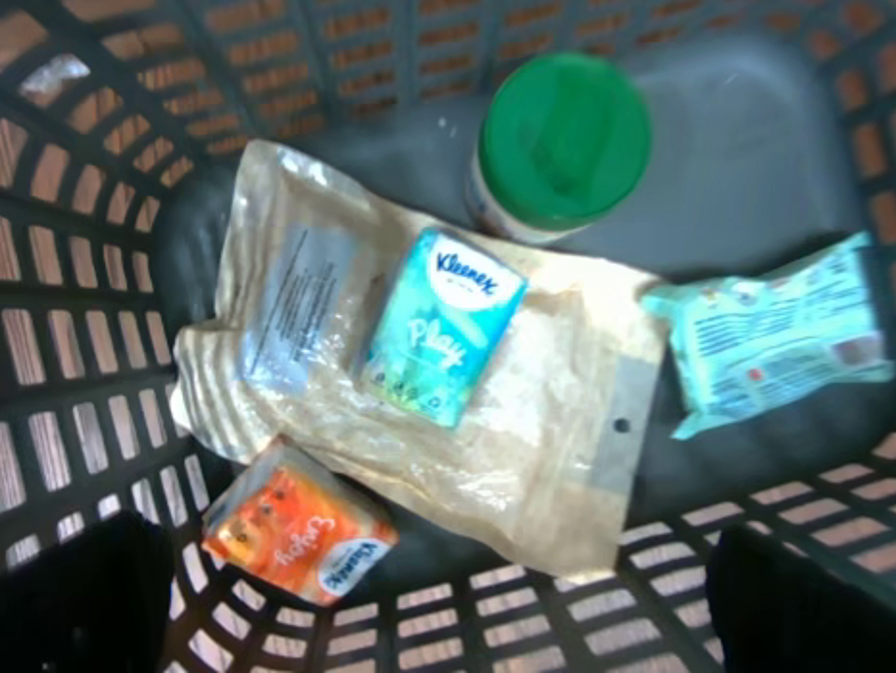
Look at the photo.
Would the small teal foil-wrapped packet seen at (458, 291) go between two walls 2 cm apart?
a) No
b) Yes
a
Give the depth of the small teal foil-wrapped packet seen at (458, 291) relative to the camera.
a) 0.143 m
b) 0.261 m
b
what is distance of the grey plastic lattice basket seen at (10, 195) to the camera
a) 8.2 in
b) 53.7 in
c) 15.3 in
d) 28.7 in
a
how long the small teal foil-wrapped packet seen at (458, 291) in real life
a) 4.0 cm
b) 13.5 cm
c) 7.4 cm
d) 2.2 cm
c
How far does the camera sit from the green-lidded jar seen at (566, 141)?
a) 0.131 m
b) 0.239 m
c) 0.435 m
b
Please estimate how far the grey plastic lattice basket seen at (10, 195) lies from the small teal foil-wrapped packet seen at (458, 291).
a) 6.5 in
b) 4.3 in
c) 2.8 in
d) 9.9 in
a
